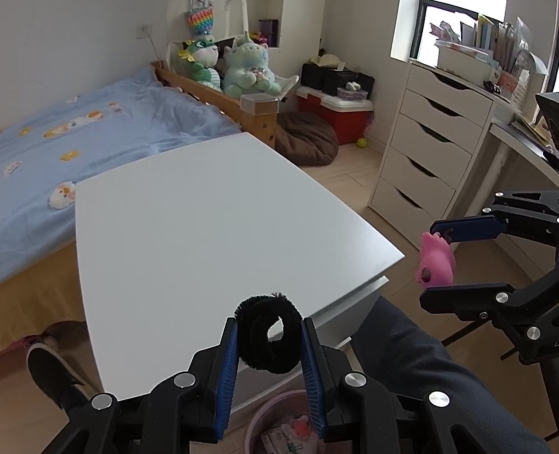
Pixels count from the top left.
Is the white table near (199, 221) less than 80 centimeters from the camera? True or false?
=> True.
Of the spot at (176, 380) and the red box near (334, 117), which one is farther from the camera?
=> The red box near (334, 117).
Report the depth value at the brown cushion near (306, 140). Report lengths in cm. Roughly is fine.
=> 148 centimeters.
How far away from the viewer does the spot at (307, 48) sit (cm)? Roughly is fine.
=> 154 centimeters.
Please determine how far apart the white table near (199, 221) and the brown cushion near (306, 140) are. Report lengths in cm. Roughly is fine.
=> 128 centimeters.
